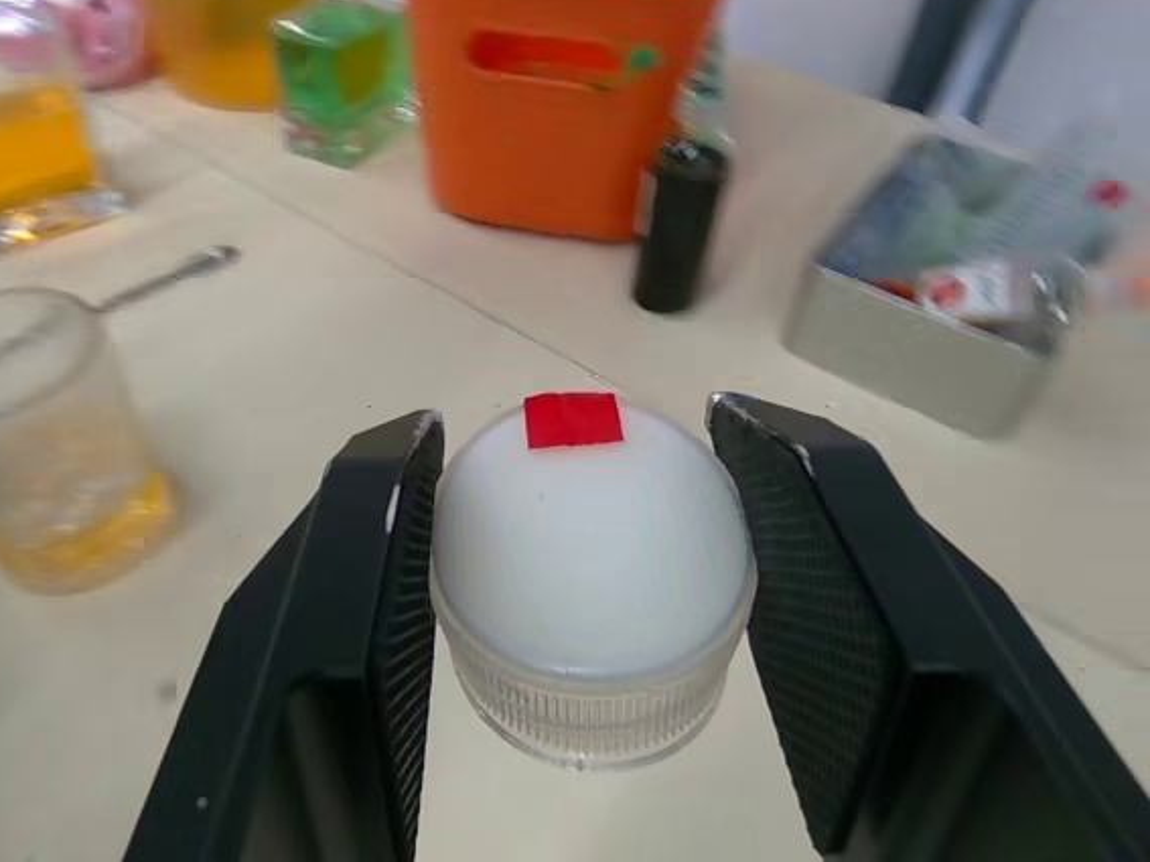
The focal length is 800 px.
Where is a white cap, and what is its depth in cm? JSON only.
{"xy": [589, 564], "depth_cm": 8.2}
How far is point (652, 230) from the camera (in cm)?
40.0
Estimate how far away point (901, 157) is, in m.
0.458
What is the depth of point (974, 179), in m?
0.399
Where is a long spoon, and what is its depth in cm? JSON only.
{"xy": [153, 286], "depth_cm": 43.5}
